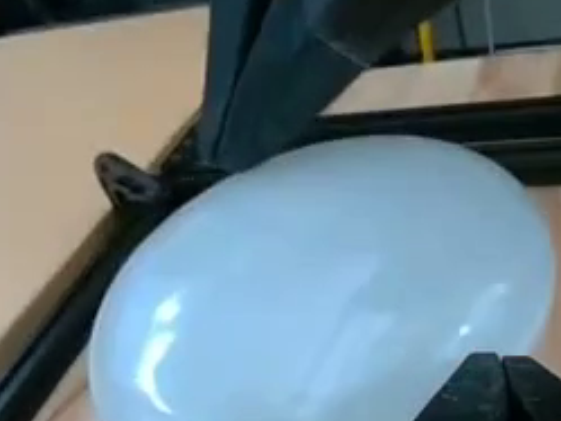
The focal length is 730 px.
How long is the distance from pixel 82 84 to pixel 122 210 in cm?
31.3

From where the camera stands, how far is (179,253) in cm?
16.6

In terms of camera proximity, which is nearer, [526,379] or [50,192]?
[526,379]

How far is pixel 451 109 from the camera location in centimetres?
48.4

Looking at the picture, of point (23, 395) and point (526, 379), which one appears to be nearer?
point (526, 379)

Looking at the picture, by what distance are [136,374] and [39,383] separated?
11.19 inches

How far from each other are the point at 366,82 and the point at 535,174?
0.728 feet

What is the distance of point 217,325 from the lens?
150 millimetres

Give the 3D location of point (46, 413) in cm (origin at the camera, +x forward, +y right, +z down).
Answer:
(39.7, -11.9, 10.6)

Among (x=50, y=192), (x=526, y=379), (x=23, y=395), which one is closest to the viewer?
(x=526, y=379)

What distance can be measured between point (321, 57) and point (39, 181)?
0.53m

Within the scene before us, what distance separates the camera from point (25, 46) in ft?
3.29

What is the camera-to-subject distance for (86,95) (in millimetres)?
787

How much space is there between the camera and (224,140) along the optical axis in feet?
0.55

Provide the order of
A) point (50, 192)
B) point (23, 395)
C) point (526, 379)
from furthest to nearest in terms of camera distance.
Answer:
point (50, 192) > point (23, 395) > point (526, 379)

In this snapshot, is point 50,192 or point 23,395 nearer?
point 23,395

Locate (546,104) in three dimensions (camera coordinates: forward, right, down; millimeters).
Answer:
(454, 171, -69)

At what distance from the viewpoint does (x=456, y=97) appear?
1.749ft

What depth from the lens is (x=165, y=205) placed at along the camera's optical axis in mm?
514

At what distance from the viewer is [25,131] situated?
0.75m

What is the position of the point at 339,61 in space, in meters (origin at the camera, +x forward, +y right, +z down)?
(0.165, 0.014, -0.033)

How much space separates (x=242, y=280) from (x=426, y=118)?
35.7cm

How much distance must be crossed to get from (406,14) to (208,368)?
0.296 feet
